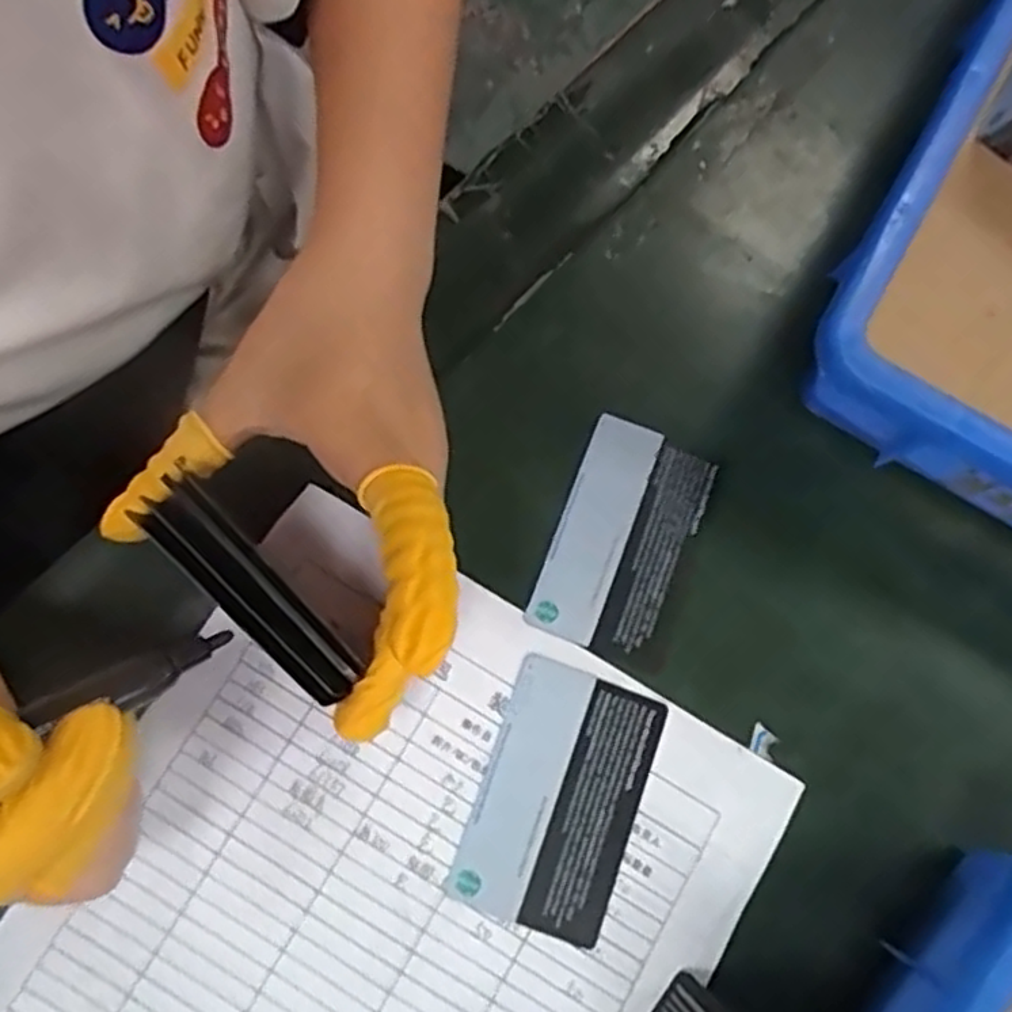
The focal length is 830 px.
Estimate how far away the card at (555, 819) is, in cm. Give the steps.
Edge pixels: (604, 680), (518, 924)
Actual size ~ 8.9 cm
Size in the image = sqrt((604 - 518)**2 + (924 - 680)**2) = 259 px
Distance = focal length * actual size / size in the image = 830 * 8.9 / 259 = 28.5 cm
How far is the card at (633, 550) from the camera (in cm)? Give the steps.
Edge pixels: (659, 433), (576, 644)
Actual size ~ 8.3 cm
Size in the image = sqrt((659 - 576)**2 + (644 - 433)**2) = 227 px
Distance = focal length * actual size / size in the image = 830 * 8.3 / 227 = 30.3 cm
